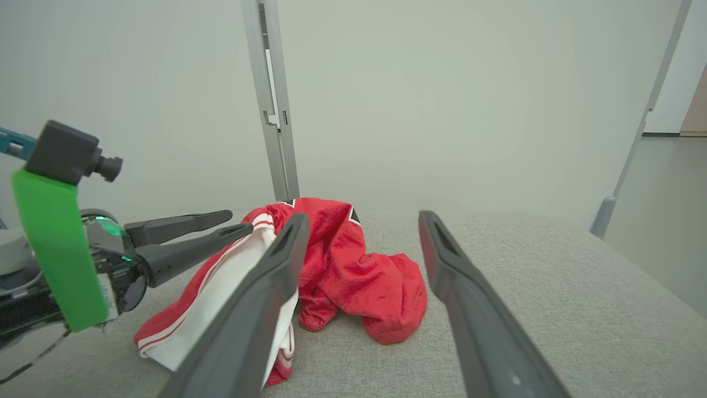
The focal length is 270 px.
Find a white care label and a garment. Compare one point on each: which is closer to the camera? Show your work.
White care label: pixel (104, 279), depth ≈ 15.8 cm
Garment: pixel (369, 283), depth ≈ 24.7 cm
Compare the depths: 15.8 < 24.7
Closer to the camera: white care label
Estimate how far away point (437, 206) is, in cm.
81.6
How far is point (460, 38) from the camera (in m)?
0.632
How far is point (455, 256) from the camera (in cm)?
8.3
